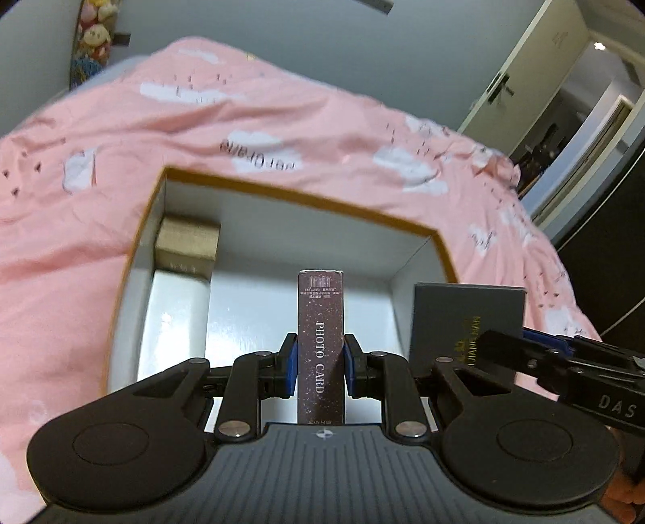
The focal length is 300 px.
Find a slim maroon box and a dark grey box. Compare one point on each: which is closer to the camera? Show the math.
Slim maroon box: pixel (321, 335), depth: about 13.4 cm
Dark grey box: pixel (464, 323), depth: about 16.0 cm
Comparison: 13.4 < 16.0
Answer: slim maroon box
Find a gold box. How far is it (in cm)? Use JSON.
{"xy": [188, 244], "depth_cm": 25.1}
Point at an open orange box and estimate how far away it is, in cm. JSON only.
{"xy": [133, 258], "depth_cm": 17.2}
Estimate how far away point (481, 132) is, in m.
1.74
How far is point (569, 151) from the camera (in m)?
2.25
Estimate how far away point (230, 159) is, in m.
0.44
